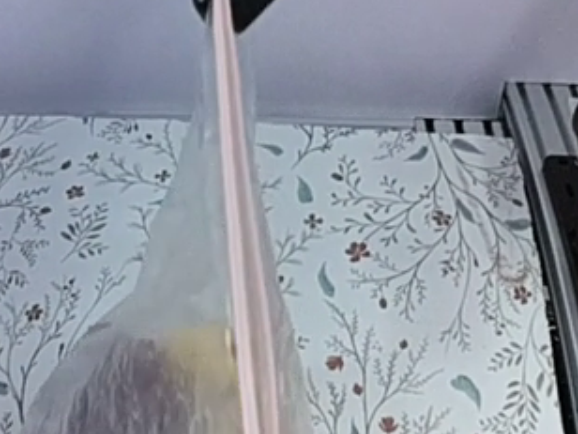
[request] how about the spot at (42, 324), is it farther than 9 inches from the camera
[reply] Yep
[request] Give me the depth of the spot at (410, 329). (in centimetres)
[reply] The depth is 43.8 centimetres.
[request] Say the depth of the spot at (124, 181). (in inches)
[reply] The depth is 21.5 inches.
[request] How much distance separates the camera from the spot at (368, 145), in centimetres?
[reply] That's 56.9 centimetres.
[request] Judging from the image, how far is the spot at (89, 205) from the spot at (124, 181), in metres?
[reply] Best guess: 0.039 metres.
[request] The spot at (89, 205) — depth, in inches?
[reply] Roughly 20.8 inches.
